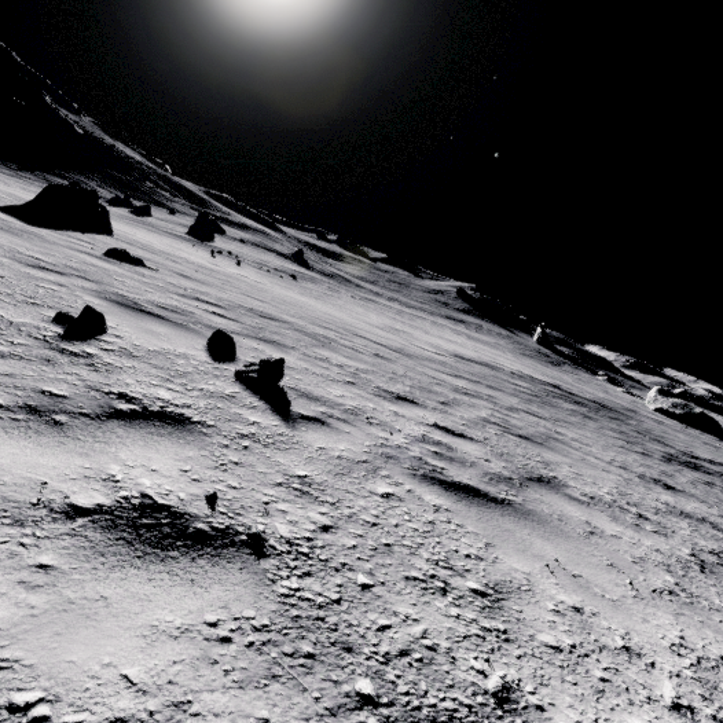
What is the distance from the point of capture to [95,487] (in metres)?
1.78

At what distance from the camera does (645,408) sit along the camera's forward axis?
40115mm

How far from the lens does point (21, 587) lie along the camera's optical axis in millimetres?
1241

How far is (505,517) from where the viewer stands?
324 centimetres

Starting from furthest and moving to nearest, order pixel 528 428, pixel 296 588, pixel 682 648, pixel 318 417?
pixel 528 428, pixel 318 417, pixel 682 648, pixel 296 588

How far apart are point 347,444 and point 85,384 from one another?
177 cm

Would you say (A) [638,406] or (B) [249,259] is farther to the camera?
(A) [638,406]

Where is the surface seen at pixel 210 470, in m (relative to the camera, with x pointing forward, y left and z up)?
(2.26, 0.75, -0.54)

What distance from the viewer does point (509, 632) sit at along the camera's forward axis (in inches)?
73.9

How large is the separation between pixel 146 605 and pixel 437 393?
7.11m

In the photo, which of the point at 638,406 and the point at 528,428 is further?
the point at 638,406

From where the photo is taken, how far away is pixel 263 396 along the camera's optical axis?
3.80m

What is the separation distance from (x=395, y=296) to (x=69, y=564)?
67.1 meters

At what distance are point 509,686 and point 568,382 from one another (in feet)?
106

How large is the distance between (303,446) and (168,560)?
1540 millimetres

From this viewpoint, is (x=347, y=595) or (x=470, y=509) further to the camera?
(x=470, y=509)

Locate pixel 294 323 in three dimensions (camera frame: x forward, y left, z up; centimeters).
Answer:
(1000, 149, 87)

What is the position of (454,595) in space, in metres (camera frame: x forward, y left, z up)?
(1.99, -0.42, -1.04)

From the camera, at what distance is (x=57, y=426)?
211cm

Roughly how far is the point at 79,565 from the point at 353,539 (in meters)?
1.13

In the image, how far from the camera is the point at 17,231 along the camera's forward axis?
7508 mm

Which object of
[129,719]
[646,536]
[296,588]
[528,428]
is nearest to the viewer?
[129,719]

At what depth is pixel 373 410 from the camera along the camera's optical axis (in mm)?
4899
